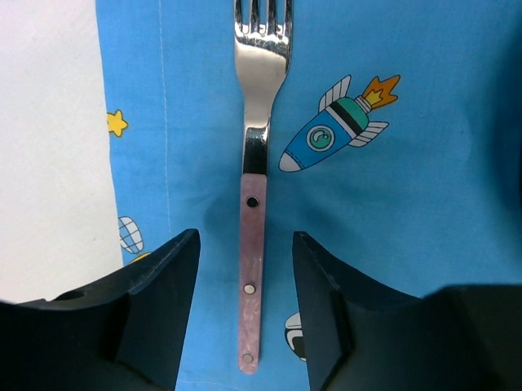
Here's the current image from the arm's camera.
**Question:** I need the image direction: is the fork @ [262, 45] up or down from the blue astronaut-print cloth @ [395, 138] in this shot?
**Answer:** Up

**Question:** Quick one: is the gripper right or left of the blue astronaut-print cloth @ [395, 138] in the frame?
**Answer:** Left

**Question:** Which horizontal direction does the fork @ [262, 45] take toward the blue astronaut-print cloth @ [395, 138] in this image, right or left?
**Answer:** Right

